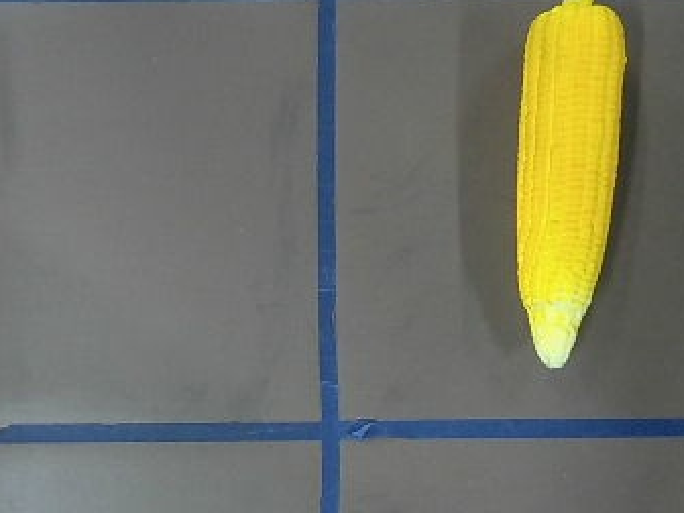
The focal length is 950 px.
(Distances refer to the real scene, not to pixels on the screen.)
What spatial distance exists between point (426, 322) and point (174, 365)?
0.139m

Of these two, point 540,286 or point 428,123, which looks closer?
point 540,286

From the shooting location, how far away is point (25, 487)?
50.5 cm

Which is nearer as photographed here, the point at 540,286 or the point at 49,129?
the point at 540,286

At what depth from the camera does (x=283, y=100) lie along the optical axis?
516mm

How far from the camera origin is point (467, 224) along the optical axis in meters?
0.518

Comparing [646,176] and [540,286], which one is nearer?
[540,286]

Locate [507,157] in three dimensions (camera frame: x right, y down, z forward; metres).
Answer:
(0.089, -0.053, 0.519)

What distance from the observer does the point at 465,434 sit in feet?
1.688

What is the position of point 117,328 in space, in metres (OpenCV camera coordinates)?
(-0.122, 0.039, 0.509)

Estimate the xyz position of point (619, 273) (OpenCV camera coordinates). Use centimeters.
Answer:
(15.1, 1.0, 52.0)

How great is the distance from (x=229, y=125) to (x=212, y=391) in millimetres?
145

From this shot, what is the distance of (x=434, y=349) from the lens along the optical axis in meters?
0.515

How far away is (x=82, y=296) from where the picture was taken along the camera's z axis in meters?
0.509

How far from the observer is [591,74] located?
47.4 cm

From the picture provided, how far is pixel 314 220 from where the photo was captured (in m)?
0.515

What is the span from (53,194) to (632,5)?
0.327 m

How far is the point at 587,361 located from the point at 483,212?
0.325 feet

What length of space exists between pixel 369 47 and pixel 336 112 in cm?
3.9

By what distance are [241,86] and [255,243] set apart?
8.5cm

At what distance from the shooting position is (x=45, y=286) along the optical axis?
0.508 m
